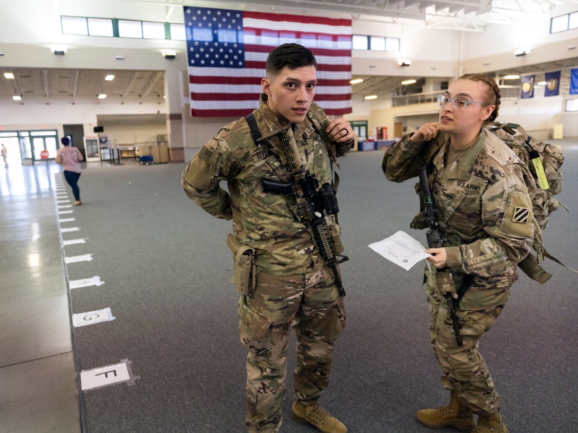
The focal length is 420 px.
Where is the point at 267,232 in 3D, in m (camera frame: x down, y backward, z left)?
(0.07, -1.68, 0.09)

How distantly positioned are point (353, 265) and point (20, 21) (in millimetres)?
18821

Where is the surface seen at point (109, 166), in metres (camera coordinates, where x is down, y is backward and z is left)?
(-2.65, -22.09, 9.56)

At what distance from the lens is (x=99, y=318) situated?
128 inches

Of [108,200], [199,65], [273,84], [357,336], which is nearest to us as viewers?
[273,84]

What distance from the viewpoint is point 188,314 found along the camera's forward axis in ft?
10.7

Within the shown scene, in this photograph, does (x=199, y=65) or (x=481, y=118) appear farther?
(x=199, y=65)

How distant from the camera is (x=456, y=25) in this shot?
74.9 ft

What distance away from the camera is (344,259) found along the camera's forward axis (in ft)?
5.98

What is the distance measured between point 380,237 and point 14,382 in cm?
406

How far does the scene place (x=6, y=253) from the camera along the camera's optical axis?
5.18 m

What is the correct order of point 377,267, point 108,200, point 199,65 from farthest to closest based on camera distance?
point 199,65 → point 108,200 → point 377,267

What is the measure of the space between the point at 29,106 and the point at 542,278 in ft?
109

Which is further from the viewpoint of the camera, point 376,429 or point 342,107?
point 342,107

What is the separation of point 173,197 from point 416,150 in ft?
26.0

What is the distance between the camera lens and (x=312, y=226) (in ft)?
5.60

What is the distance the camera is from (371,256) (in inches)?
179

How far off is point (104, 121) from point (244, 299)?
3470 centimetres

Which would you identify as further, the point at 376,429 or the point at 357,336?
the point at 357,336

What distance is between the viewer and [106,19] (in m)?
18.1

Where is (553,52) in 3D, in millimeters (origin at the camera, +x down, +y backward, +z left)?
(-8287, -21032, -13340)

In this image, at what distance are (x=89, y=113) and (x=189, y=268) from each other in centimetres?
2958

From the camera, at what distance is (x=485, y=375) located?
1769 mm
